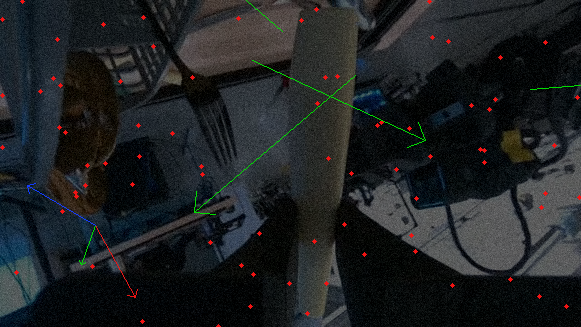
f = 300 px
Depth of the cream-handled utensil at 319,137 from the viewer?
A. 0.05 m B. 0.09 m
B. 0.09 m
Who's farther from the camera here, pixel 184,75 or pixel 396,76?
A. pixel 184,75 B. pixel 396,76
B. pixel 396,76
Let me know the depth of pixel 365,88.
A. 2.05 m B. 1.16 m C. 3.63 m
C. 3.63 m
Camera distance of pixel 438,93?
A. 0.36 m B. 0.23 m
B. 0.23 m
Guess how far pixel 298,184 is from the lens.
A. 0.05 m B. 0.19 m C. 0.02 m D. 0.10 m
D. 0.10 m
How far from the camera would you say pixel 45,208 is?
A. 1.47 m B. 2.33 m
B. 2.33 m
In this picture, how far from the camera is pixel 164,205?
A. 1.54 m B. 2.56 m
B. 2.56 m
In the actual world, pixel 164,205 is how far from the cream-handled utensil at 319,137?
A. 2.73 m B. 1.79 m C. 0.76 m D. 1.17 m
A. 2.73 m
